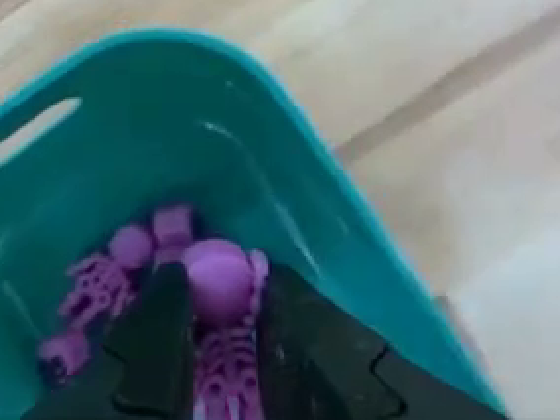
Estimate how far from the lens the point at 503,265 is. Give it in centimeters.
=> 18.6
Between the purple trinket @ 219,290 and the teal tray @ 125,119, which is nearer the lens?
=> purple trinket
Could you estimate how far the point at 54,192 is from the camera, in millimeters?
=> 168
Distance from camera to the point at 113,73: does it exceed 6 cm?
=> Yes.
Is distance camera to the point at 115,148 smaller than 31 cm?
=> Yes.
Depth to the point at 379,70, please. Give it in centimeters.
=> 17.7
